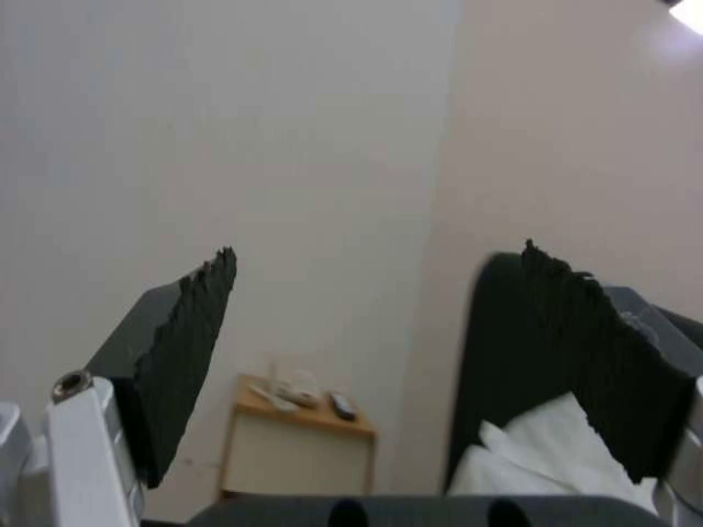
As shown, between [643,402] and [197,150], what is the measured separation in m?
1.194

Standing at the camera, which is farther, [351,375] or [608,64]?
[608,64]

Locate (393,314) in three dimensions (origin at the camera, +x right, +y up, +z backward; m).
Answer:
(0.138, -0.134, -1.257)

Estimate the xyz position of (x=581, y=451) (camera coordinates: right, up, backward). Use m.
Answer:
(0.372, -0.232, -0.581)

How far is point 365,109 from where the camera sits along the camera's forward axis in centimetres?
124.1

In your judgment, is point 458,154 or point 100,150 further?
point 458,154

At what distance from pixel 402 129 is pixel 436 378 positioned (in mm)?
691

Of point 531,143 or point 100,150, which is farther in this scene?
point 531,143

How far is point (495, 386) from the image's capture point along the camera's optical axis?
2.373 ft

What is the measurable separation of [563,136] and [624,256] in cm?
49.4

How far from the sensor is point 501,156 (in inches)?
55.04

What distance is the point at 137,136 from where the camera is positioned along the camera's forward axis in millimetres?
1057

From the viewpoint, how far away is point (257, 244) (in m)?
1.140

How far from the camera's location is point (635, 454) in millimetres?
84

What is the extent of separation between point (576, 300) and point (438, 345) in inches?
49.14

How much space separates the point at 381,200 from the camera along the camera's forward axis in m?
1.253

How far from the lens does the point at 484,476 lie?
61.4 cm

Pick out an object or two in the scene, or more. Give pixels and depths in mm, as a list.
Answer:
- black chair (505, 344): 729 mm
